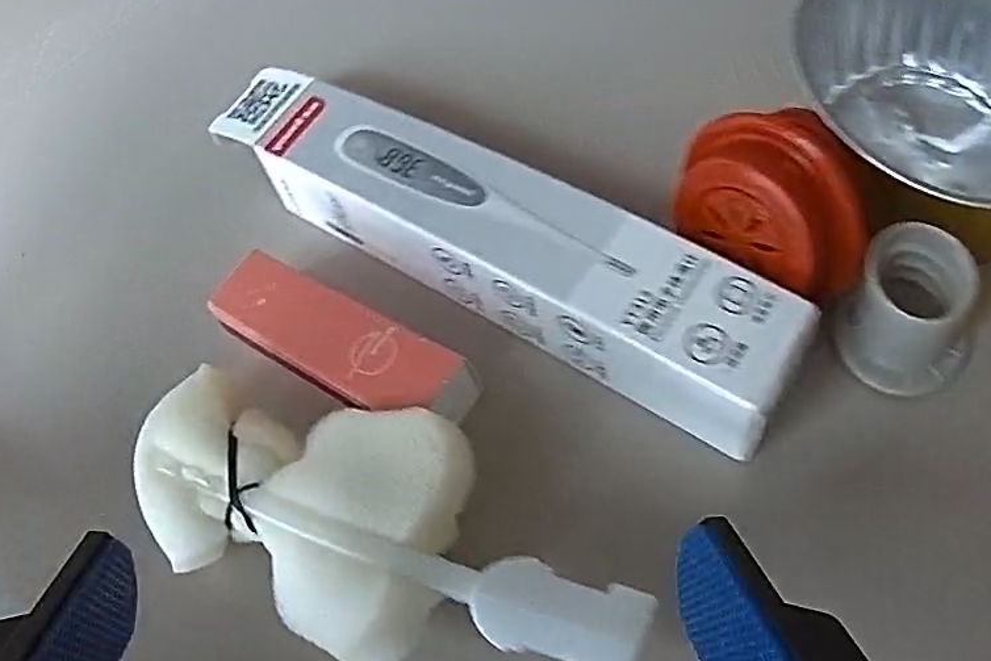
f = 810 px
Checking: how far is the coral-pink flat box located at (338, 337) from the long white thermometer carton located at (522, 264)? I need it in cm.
4.3 centimetres.

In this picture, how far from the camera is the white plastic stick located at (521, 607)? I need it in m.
0.132 metres.

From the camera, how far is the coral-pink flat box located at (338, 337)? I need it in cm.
17.5 centimetres.

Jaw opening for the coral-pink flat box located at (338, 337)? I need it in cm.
2.1 centimetres.

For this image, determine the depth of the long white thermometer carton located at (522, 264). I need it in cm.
16.2 centimetres.

